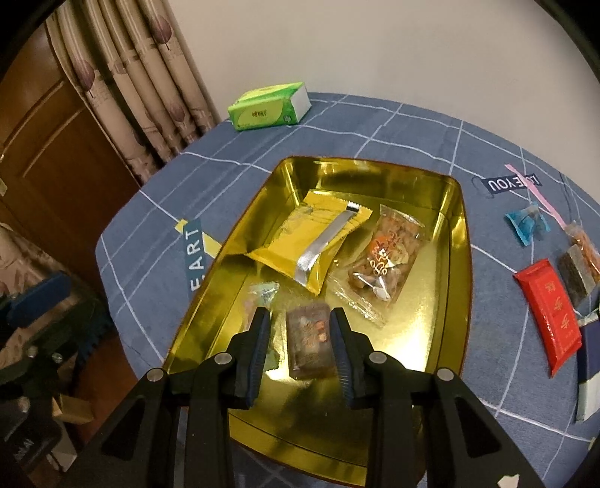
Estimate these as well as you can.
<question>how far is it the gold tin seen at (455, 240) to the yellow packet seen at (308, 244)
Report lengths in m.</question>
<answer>0.124</answer>
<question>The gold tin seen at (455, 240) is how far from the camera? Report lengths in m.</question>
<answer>0.158</answer>
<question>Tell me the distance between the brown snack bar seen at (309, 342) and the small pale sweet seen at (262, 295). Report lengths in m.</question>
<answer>0.065</answer>
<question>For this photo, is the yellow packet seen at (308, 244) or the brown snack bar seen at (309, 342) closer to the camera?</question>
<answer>brown snack bar</answer>
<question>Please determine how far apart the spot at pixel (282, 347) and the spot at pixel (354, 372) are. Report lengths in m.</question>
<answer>0.107</answer>
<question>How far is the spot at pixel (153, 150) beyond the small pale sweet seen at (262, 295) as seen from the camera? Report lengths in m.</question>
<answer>0.480</answer>
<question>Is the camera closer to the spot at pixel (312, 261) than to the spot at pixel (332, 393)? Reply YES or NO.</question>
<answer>NO</answer>
